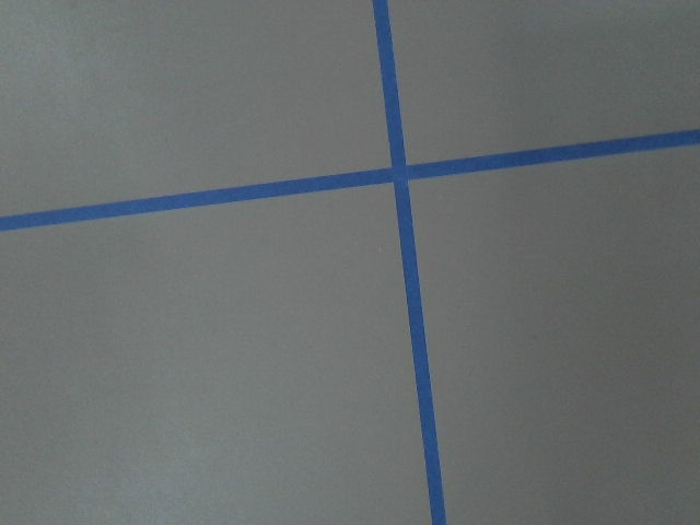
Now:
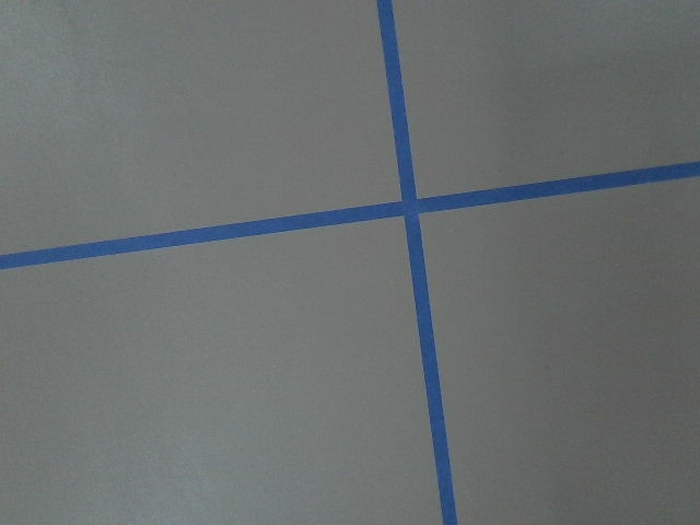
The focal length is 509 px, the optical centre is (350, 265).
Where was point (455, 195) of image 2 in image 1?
[445, 162]
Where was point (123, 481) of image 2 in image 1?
[111, 445]
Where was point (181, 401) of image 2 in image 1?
[170, 366]
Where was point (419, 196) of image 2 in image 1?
[408, 162]
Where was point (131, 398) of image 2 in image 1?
[121, 362]
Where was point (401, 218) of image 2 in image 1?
[391, 184]
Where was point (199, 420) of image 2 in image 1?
[188, 384]
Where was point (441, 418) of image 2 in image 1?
[428, 384]
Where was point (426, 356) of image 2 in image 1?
[414, 322]
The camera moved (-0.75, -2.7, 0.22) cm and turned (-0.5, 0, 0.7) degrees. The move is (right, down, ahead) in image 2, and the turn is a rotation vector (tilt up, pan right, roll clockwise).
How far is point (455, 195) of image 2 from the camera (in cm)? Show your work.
Match in image 1: (445, 162)
Lens distortion: small
With the camera's turn undone = (445, 162) rotated by (0.5, 0, -0.7) degrees = (444, 156)
Parallax in y = 156 - 195 = -39 px
Pixels from centre = 156 - 265 = -109 px
Depth = (focal length * move down - pixels from centre * move ahead) / parallax = (509 * (-2.7) - (-109) * 0.22) / (-39) = (-1374.3 - (-23.98)) / (-39) = -1350.32 / (-39) = 34.6 cm
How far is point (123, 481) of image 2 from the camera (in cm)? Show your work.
Match in image 1: (111, 445)
Lens distortion: small
With the camera's turn undone = (111, 445) rotated by (0.5, 0, -0.7) degrees = (114, 443)
Parallax in y = 443 - 481 = -38 px
Pixels from centre = 443 - 265 = 178 px
Depth = (focal length * move down - pixels from centre * move ahead) / parallax = (509 * (-2.7) - 178 * 0.22) / (-38) = (-1374.3 - 39.16) / (-38) = -1413.46 / (-38) = 37.2 cm
